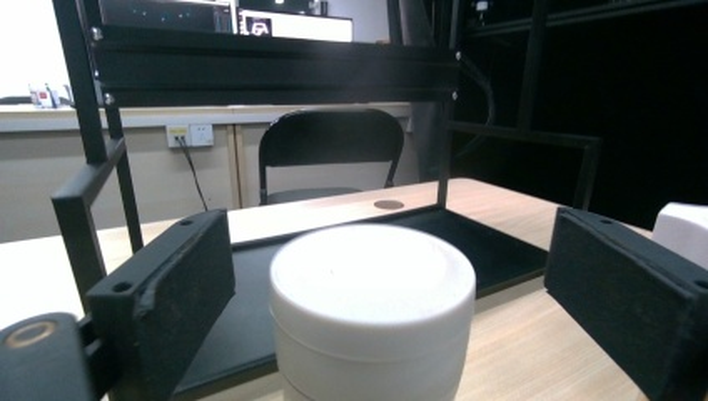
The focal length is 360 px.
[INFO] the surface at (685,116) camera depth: 1.005 meters
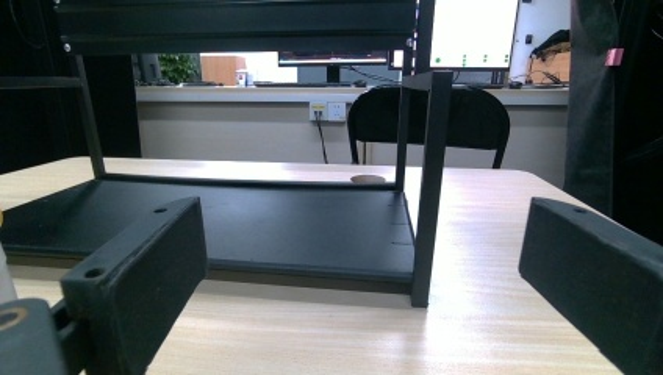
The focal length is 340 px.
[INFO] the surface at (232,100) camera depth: 1.591 meters
